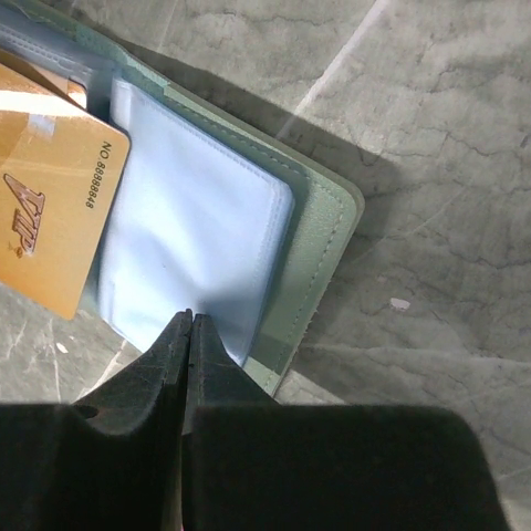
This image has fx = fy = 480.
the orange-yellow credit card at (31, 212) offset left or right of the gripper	left: 56 millimeters
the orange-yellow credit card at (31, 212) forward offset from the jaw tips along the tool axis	36 millimeters
